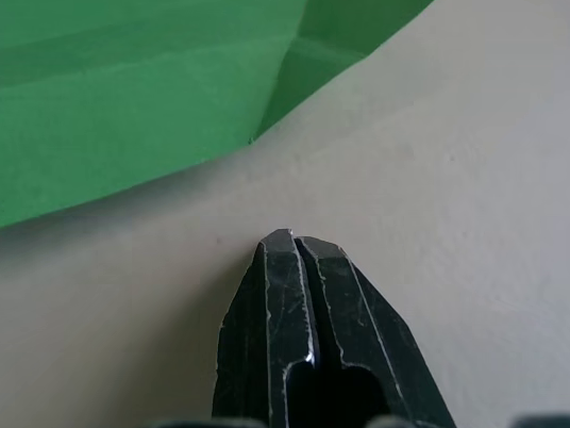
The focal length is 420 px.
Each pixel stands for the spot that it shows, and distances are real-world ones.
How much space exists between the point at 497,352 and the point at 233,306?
0.070m

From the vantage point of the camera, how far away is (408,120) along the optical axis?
13.8 centimetres

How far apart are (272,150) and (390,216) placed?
3.8 cm

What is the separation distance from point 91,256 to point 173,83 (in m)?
0.051

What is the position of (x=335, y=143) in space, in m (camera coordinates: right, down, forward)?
(0.015, -0.022, 0.128)

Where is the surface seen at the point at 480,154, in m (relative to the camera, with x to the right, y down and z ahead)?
(0.064, -0.019, 0.137)

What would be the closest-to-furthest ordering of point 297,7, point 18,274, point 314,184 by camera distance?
point 18,274, point 314,184, point 297,7

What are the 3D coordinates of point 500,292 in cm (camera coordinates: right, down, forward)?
(5.7, 2.1, 11.3)

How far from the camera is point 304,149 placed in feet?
0.407

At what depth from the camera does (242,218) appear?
0.109m

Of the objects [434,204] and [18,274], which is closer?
[18,274]

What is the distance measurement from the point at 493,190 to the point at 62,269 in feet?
0.404

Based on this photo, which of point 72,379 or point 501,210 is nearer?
point 72,379

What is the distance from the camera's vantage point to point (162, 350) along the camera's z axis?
8.9 centimetres

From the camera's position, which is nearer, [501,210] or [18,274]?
[18,274]

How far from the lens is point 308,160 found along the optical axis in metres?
0.122

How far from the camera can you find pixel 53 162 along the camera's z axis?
0.301ft

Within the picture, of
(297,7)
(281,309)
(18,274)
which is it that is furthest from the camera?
(297,7)

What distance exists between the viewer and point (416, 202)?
123 millimetres

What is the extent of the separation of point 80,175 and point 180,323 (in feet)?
0.131

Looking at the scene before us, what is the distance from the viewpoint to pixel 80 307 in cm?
9.0

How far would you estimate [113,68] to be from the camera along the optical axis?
11.2 cm

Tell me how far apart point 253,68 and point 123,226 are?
6.2 centimetres
